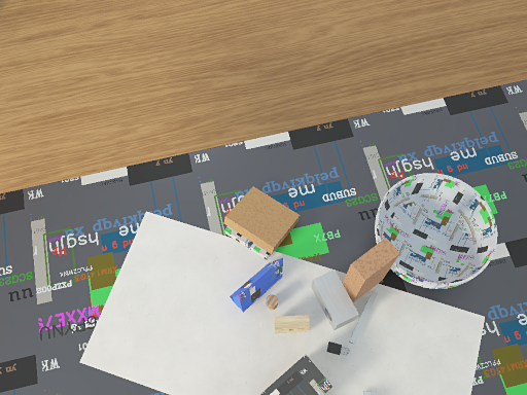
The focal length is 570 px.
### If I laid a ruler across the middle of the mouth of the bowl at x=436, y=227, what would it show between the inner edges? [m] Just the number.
0.206

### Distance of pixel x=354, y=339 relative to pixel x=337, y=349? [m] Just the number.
0.037

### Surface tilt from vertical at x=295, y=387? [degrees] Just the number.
90

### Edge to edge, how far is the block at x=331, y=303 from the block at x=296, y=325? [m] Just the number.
0.034

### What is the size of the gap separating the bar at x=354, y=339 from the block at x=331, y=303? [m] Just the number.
0.006

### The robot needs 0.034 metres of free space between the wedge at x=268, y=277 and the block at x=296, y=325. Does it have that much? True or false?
True.

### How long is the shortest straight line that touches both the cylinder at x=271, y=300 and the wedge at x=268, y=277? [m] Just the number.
0.014

